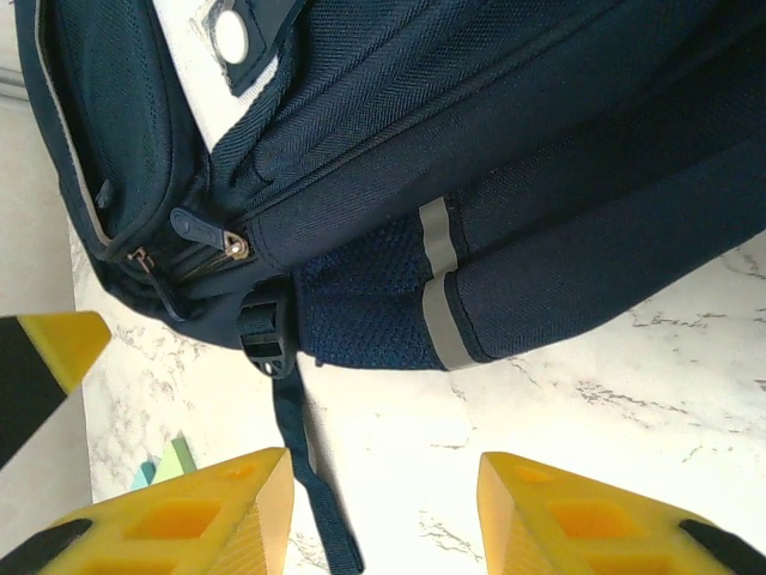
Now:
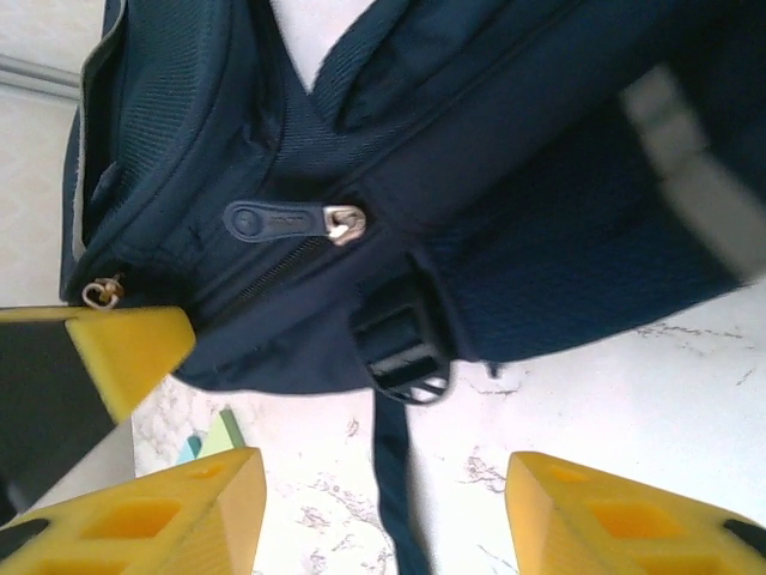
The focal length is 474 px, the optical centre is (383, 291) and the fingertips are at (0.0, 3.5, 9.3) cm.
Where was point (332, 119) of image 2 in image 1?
[228, 176]
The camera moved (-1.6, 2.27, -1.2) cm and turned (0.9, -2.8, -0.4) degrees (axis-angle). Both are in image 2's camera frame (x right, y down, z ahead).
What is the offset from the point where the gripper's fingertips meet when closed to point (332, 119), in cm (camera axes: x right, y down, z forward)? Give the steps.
In image 1: (228, 176)
Lens distortion: small
Without the rotation = (228, 176) rotated by (-0.9, 2.8, 0.4) degrees = (255, 184)
Parallax in x = 255 - 332 = -77 px
Pixels from centre = 255 - 383 = -128 px
Depth = (focal length * move right - pixels from centre * move ahead) / parallax = (474 * (-1.6) - (-128) * (-1.2)) / (-77) = (-758.4 - 153.6) / (-77) = -912 / (-77) = 11.8 cm
Right of the camera = (x - centre x) * depth / focal length = (332 - 383) * 11.8 / 474 = -1.3 cm
Down from the camera = (y - centre y) * depth / focal length = (119 - 291) * 11.8 / 474 = -4.3 cm
Offset = (right, down, depth) - fingertips = (-1.3, -4.3, 11.8) - (0.0, 3.5, 9.3) = (-1.3, -7.8, 2.5) cm
Would closing now pinch that exact spot? no
